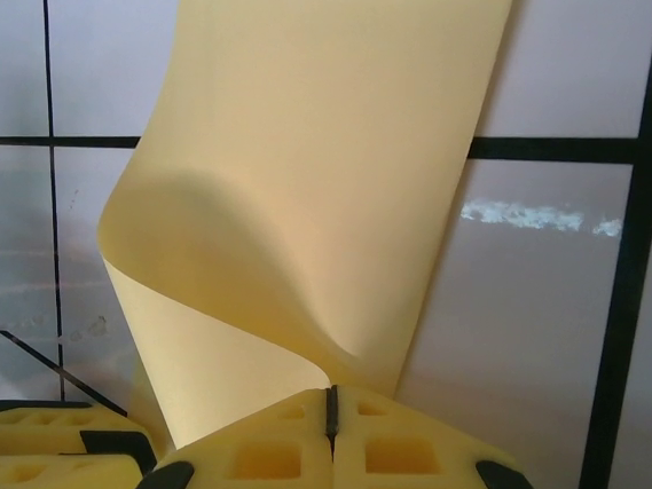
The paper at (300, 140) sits 3.8in from the camera.
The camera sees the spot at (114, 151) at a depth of 6.1in.
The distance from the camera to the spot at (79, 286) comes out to 7.1in.
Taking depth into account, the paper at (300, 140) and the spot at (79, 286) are 5.1in apart.
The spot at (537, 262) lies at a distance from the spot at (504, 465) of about 1.3in.
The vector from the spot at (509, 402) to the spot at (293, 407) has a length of 1.5in.
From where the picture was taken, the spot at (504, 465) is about 2.5in away.
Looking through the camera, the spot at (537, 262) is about 3.0in away.
